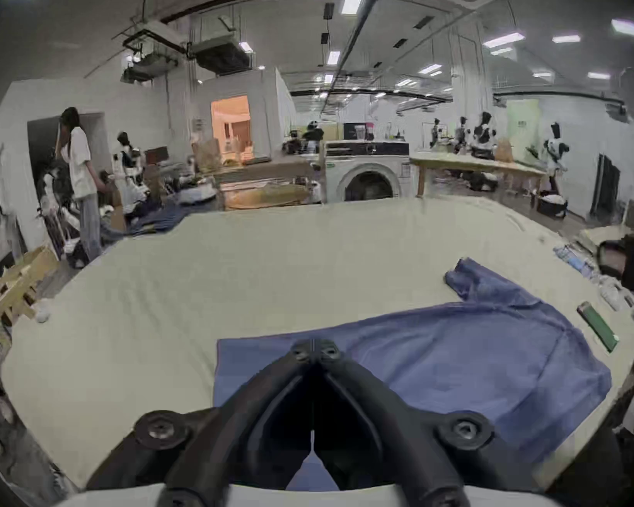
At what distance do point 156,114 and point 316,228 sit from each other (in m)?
6.100

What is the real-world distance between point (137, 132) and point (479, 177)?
723.6cm

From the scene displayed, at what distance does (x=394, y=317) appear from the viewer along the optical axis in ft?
1.163

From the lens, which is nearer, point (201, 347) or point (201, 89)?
point (201, 347)

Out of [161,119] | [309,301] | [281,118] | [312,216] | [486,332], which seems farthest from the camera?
[281,118]

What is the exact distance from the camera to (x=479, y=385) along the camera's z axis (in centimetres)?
21.7

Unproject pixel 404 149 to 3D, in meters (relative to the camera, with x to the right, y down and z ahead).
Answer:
(0.588, -0.680, 1.275)

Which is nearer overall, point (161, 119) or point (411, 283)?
point (411, 283)

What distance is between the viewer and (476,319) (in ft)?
1.041

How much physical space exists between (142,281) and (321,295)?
0.490 m

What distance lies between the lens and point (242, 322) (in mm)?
376

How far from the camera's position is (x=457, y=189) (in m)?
3.451

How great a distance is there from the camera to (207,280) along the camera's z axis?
49.3 centimetres

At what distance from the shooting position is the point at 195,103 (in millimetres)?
4494

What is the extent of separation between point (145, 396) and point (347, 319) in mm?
362

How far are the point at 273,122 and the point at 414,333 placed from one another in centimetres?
630.8

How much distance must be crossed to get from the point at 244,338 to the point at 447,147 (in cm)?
707.8

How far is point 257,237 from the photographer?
27.75 inches

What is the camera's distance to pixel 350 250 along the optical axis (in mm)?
595

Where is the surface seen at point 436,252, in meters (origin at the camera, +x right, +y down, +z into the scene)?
(0.328, 0.002, 0.549)

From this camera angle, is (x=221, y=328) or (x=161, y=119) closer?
(x=221, y=328)

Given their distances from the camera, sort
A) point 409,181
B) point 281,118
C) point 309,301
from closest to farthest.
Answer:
point 309,301, point 409,181, point 281,118

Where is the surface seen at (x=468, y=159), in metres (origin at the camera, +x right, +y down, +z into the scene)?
(1.347, -0.807, 1.524)
